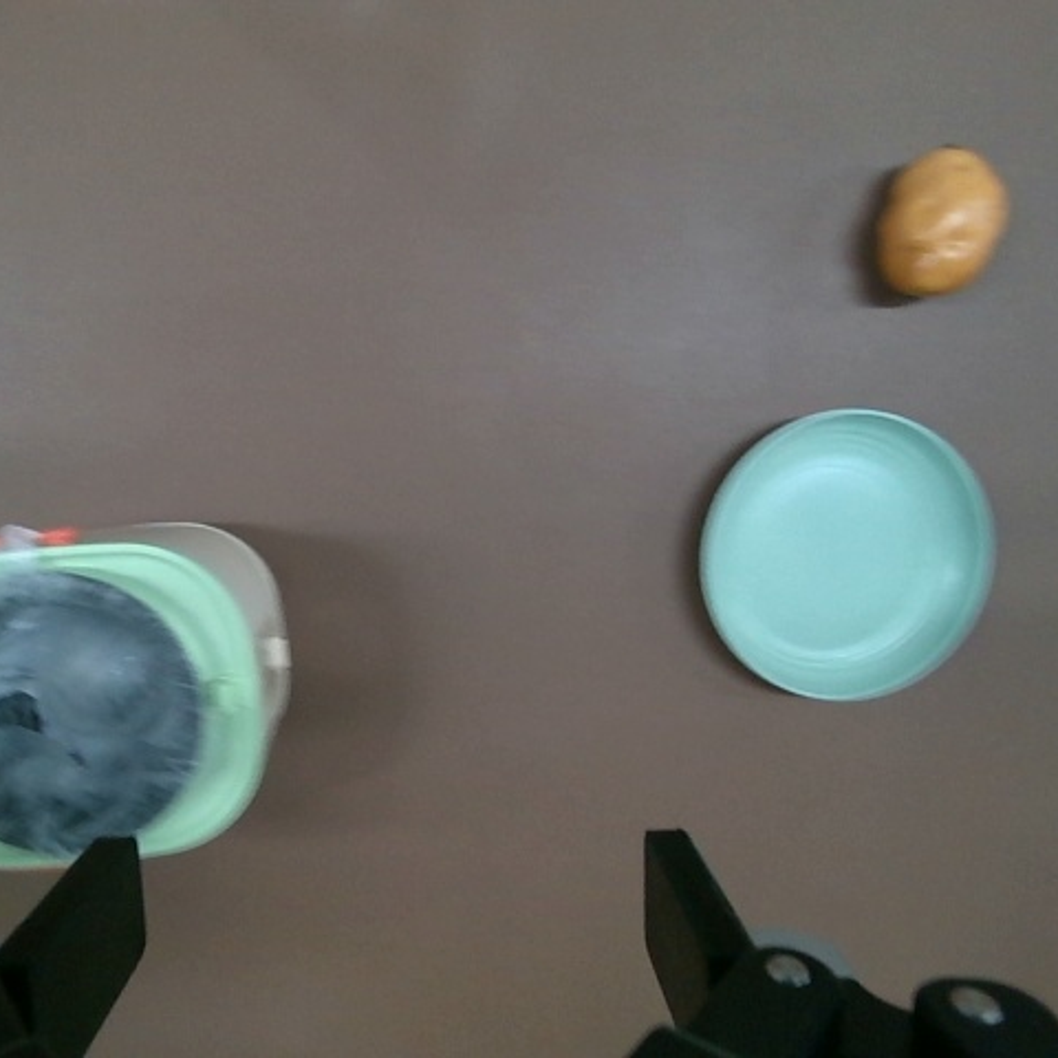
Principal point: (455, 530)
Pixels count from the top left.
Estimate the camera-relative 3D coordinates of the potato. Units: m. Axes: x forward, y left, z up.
(0.518, -0.300, 0.191)
